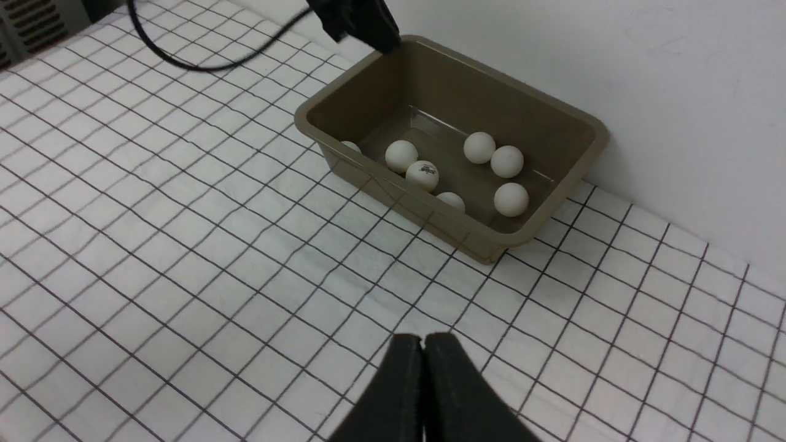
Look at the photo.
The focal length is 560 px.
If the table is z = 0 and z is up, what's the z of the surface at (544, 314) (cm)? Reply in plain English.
It's 0.0 centimetres up.
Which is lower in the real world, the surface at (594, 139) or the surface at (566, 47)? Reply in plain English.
It's the surface at (594, 139).
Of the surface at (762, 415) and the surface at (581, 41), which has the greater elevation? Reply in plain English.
The surface at (581, 41) is higher.
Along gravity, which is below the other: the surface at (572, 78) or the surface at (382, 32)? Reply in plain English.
The surface at (572, 78) is lower.
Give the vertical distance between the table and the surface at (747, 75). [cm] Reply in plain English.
It's 21.3 centimetres up.
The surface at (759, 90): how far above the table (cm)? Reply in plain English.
It's 20.4 centimetres up.
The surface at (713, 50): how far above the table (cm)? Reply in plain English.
It's 22.4 centimetres up.
